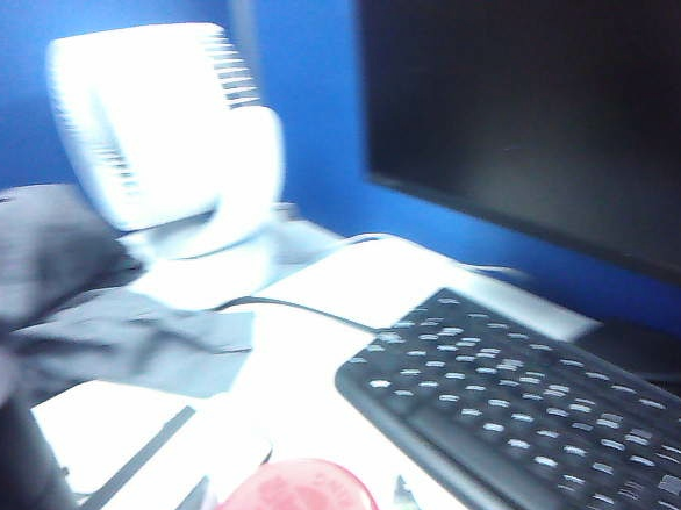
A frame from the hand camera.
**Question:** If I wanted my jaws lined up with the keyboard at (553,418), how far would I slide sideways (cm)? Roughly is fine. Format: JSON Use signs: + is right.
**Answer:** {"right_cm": 14}

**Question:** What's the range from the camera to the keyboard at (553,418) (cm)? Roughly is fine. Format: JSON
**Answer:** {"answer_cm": 36}

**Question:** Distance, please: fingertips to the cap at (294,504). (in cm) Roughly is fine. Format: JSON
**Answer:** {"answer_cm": 1}

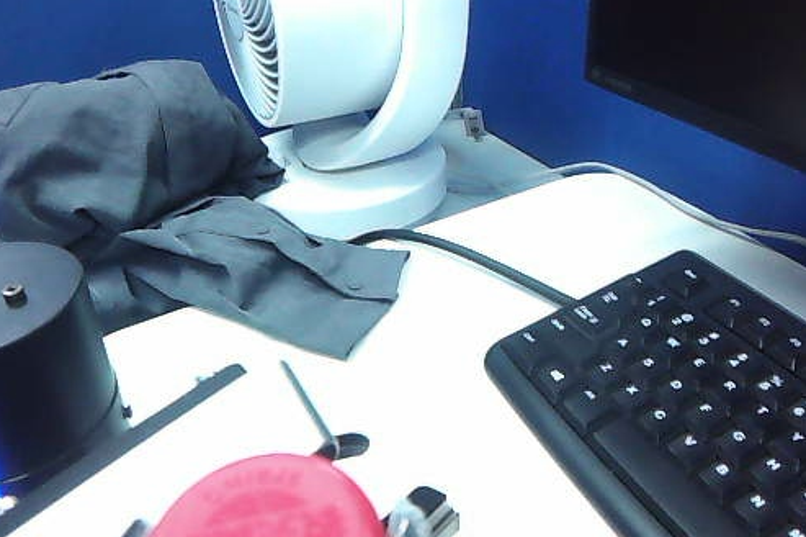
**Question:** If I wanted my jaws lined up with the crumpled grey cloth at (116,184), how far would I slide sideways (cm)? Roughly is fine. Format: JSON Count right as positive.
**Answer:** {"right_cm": -15}

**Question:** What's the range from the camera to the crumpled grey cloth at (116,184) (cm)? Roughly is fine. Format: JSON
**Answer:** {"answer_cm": 51}

